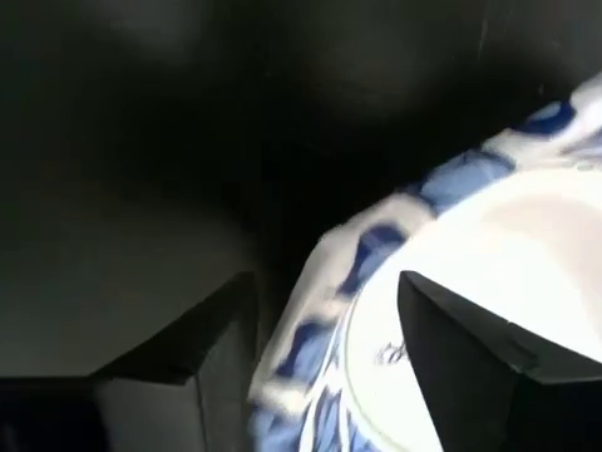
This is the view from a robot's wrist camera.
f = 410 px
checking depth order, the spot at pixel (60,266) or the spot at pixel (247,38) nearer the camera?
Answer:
spot at pixel (247,38)
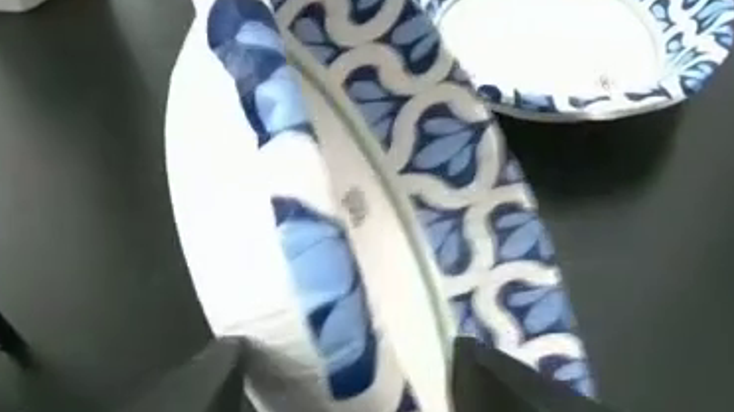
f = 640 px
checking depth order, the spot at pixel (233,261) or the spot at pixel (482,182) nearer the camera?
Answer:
spot at pixel (233,261)
